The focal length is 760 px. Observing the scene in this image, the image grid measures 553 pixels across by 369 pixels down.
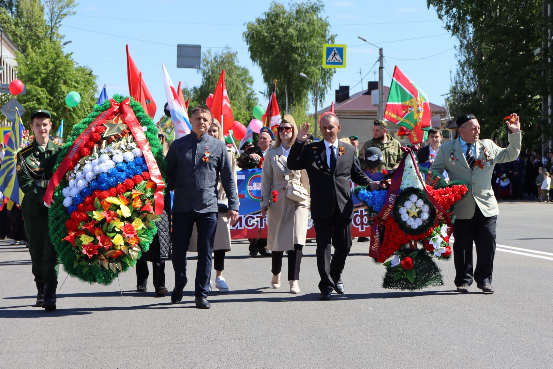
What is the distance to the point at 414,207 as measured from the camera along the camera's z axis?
831cm

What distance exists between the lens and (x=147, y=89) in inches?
557

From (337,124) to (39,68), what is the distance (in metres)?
39.7

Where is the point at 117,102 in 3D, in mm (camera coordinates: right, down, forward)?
(-1616, -830, 7746)

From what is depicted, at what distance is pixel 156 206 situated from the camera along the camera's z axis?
7.45m

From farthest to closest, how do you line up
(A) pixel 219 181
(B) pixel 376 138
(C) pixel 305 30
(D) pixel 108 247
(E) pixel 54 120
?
(C) pixel 305 30 > (E) pixel 54 120 > (B) pixel 376 138 > (A) pixel 219 181 > (D) pixel 108 247

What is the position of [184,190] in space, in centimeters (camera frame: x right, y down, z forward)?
(-92, 6, 761)

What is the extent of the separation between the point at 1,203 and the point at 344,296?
9.61 metres

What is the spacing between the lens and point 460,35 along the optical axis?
44.9 metres

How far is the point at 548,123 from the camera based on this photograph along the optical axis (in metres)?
32.5

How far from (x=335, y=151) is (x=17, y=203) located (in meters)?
6.93

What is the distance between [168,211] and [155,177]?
0.92 meters

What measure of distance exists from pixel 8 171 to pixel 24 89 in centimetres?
1350

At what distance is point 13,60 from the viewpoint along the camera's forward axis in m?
79.0

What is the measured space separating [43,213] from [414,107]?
24.0 ft

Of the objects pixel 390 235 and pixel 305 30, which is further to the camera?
pixel 305 30

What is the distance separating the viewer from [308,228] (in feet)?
42.1

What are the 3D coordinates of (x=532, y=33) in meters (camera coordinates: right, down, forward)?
(12.06, -7.11, 36.16)

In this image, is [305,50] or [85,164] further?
[305,50]

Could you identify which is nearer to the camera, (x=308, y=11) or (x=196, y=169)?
(x=196, y=169)

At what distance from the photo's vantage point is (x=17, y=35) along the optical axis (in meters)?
62.6

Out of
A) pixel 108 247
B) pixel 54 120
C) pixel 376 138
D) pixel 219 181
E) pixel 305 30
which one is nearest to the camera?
pixel 108 247

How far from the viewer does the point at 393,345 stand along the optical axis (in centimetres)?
579
